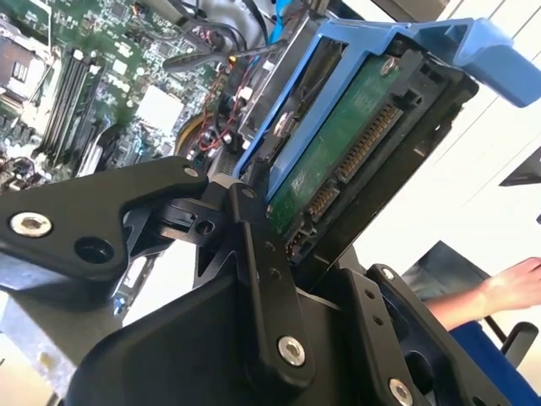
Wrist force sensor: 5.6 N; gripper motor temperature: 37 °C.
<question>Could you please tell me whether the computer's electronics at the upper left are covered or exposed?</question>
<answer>Exposed</answer>
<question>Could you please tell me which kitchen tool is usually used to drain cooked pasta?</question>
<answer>A colander</answer>
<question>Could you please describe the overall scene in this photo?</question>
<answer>A black gripper reaches towards a drive held in a blue plastic bracket, with its green board and connector showing. To the upper left are the exposed electronics and cables of a computer. A person's arm can be seen at the right edge.</answer>
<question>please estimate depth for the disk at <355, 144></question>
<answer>10.0 cm</answer>
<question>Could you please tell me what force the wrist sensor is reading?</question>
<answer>The wrist force sensor is reading 5.6 N.</answer>
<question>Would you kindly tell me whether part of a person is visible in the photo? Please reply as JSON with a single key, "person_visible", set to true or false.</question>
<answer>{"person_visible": true}</answer>
